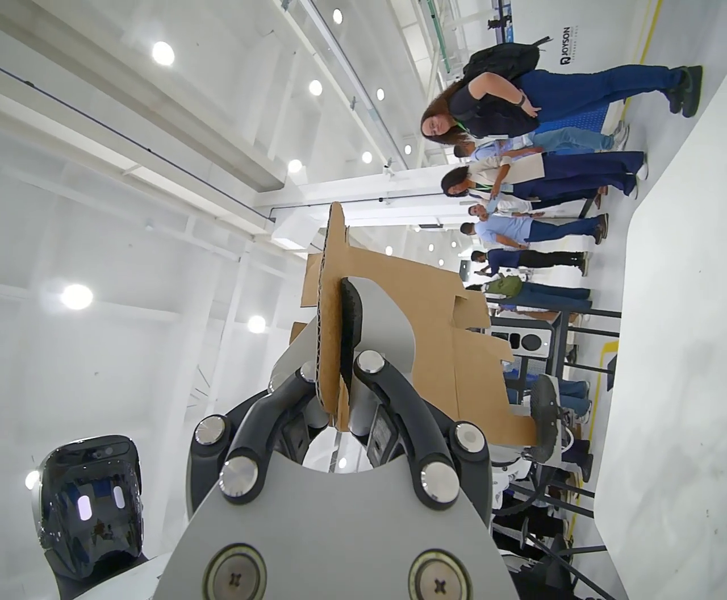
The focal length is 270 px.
Operator: Distance of the spot at pixel (149, 220) relative to the spot at pixel (50, 192) in feet?
Robot: 2.9 feet
Operator: Distance of the spot at pixel (122, 378) relative to the spot at pixel (406, 130) in feet?
Robot: 20.1 feet
Operator: Distance of the spot at pixel (183, 43) relative to the spot at pixel (162, 188) in feet?
Robot: 5.6 feet
Operator: Depth estimate for the spot at pixel (149, 220), please. Report lengths in feet.
Robot: 10.5 feet
Operator: From the camera, how far is the spot at pixel (280, 208) in feet?
Robot: 13.5 feet
Operator: depth of the spot at pixel (183, 43)
Report lengths in feet.
Robot: 9.7 feet
Operator: 4.3 feet — is the spot at pixel (50, 192) closer than that to the camera? (Y/N)
Robot: N
